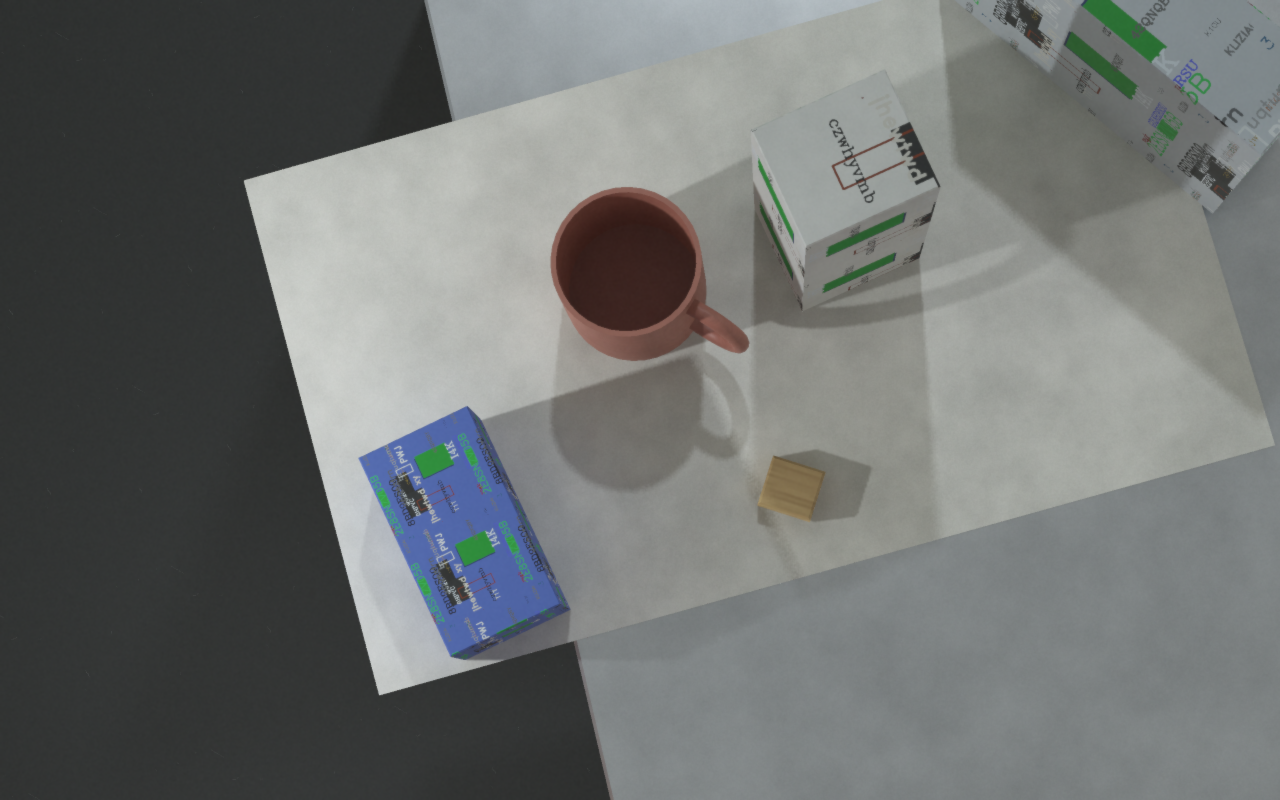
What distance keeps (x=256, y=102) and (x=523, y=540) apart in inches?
45.96

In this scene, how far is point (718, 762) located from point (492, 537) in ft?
0.63

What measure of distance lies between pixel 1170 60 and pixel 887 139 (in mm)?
167

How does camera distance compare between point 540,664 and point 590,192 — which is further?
point 540,664

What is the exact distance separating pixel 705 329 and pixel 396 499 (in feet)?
0.67

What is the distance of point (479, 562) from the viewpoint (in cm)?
159.4

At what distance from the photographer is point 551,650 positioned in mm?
2598

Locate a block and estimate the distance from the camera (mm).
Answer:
(791,488), 1652 mm

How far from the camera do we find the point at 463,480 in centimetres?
160.0

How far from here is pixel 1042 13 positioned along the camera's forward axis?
1.58 meters

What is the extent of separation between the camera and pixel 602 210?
1622 millimetres

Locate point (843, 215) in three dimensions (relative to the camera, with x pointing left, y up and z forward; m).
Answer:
(-0.103, 0.093, 1.457)

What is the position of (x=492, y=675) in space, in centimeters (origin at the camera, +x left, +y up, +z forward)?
(13.3, -24.8, 259.8)

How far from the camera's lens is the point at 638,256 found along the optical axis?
66.25 inches

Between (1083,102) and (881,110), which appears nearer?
(881,110)

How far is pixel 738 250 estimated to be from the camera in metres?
1.68

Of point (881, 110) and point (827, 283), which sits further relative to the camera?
point (827, 283)

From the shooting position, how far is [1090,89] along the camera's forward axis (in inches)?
64.55
